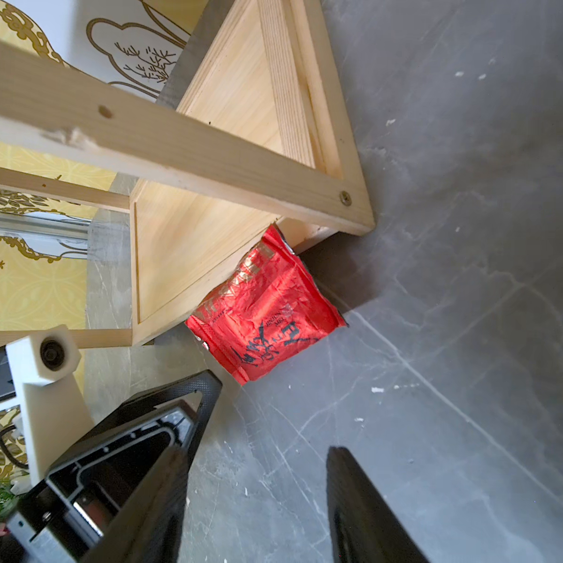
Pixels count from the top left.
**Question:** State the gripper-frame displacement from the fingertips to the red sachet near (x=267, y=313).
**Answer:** right by 0.8 centimetres, up by 0.2 centimetres, forward by 7.6 centimetres

